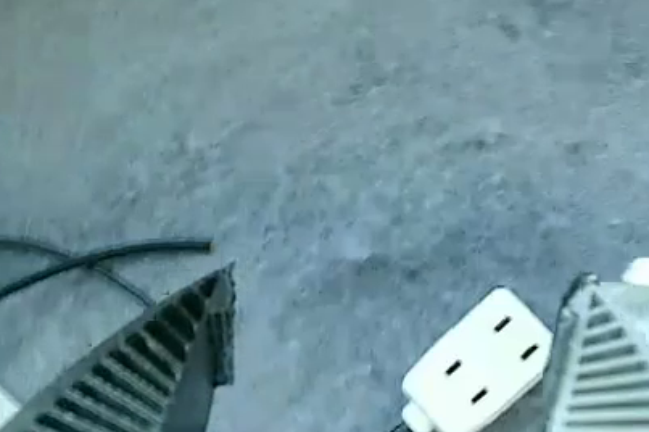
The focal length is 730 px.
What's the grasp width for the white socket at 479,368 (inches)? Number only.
1.2

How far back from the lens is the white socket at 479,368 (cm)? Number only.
23.9

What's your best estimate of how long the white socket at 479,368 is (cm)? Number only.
5.7

